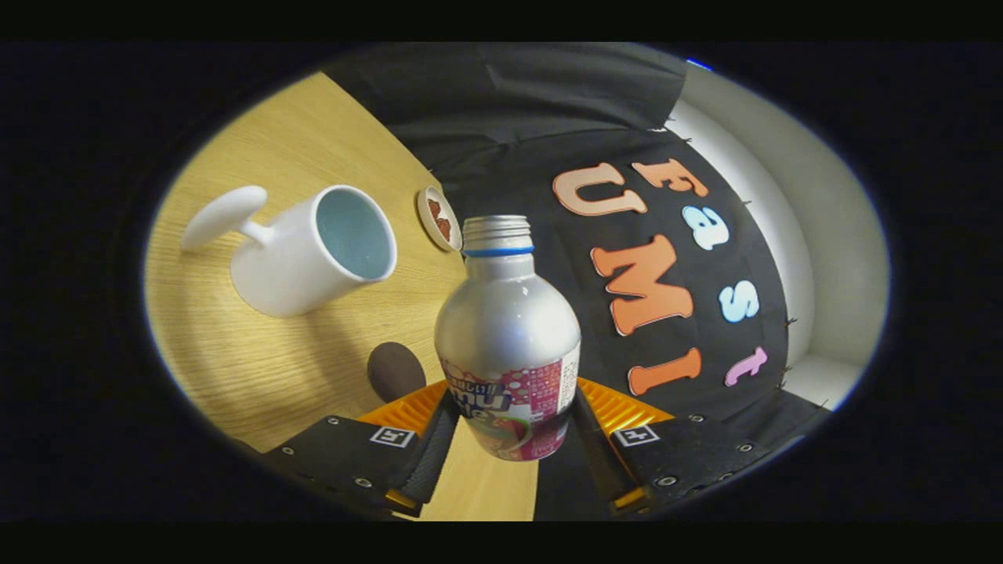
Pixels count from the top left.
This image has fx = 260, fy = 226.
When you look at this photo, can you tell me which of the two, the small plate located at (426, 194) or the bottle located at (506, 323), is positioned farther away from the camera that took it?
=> small plate
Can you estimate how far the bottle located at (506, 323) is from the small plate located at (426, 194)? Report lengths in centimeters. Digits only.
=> 48.1
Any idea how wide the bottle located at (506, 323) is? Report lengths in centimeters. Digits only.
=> 6.2
